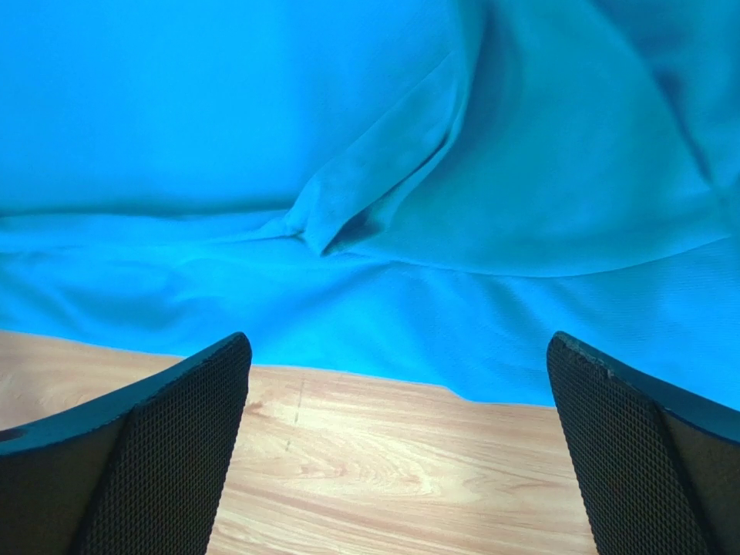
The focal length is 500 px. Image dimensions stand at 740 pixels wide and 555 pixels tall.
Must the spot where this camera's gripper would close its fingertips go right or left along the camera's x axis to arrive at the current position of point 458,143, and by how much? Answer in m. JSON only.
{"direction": "right", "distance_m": 0.027}

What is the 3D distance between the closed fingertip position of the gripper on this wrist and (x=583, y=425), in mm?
57

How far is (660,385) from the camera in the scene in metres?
0.095

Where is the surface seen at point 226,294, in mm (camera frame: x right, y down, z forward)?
(-82, 9, 292)

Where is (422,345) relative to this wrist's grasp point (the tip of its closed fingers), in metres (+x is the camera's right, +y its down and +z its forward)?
(0.017, 0.018, 0.105)

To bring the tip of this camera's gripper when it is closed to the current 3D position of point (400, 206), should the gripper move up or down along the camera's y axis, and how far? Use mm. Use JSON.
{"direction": "up", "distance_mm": 49}

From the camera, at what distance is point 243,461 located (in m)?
0.352

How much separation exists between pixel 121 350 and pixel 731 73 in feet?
1.217

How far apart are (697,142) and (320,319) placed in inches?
7.56

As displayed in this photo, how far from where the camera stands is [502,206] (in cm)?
20.9

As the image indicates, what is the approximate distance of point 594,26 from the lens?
0.169m

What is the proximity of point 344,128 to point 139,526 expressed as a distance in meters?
0.175

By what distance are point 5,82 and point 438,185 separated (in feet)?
0.833

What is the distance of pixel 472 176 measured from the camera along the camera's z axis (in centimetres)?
20.9

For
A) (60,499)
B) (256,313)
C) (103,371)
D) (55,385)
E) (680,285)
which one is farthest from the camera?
(55,385)

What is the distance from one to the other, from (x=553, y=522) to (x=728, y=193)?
195 millimetres

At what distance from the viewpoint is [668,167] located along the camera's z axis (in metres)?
0.178

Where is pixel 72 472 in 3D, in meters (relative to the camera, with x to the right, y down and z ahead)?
(-0.041, 0.027, 0.072)

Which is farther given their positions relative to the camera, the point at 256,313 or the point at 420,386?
the point at 256,313

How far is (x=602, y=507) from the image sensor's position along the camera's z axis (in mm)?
105

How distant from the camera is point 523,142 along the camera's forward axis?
7.71 inches

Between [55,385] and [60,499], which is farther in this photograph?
[55,385]

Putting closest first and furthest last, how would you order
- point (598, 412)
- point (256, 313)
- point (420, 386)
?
point (598, 412), point (420, 386), point (256, 313)

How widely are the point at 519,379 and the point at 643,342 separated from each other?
0.195 feet

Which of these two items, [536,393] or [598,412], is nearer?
[598,412]

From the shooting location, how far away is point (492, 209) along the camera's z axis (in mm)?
212

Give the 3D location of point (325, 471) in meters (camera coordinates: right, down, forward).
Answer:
(-0.028, 0.125, 0.324)
